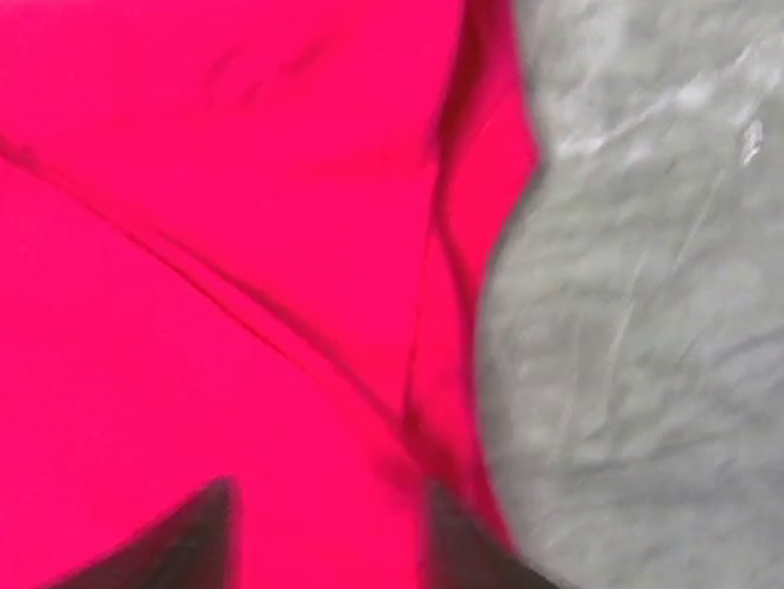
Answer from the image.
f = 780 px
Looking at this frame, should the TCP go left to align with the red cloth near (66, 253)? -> Yes
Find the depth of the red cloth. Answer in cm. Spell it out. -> Twenty-four centimetres
